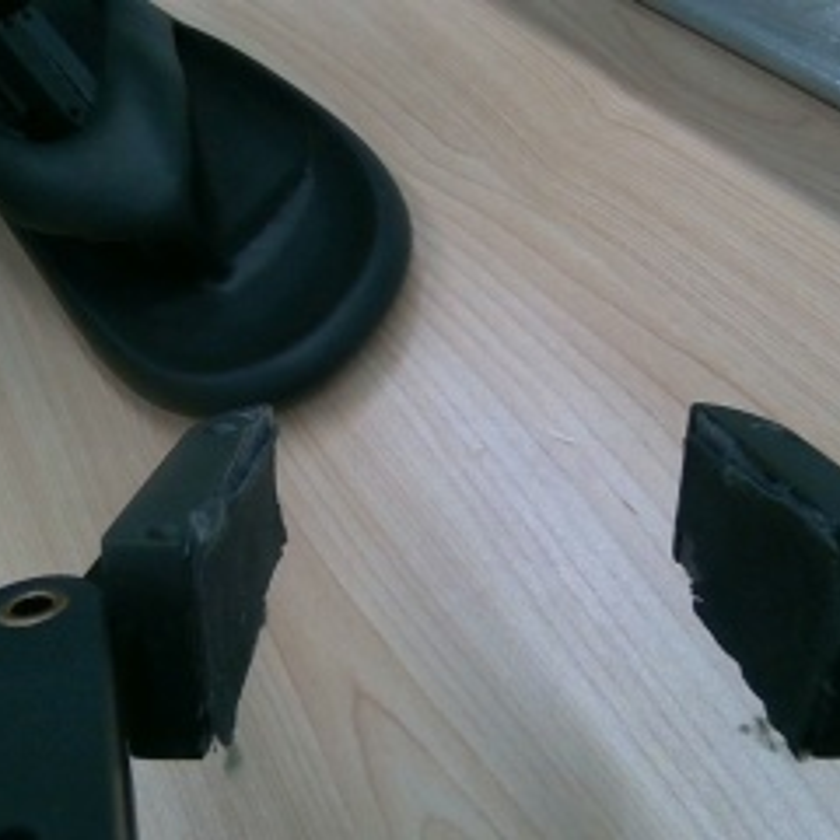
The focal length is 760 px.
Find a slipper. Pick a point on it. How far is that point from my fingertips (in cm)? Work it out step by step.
Where the fingertips would meet: at (478, 463), depth ≈ 11.2 cm
Slipper: at (204, 218), depth ≈ 23.5 cm
Forward = object depth − fingertip depth = 23.5 − 11.2 = 12.3 cm
Right of the fingertips ≈ -7.5 cm
Down from the fingertips ≈ -6.9 cm
Distance = √(forward² + right² + down²) = √(12.3² + (-7.5)² + (-6.9)²) = 16.0 cm
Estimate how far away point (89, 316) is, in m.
0.24
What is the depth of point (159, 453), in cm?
22.3
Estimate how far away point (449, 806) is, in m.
0.16
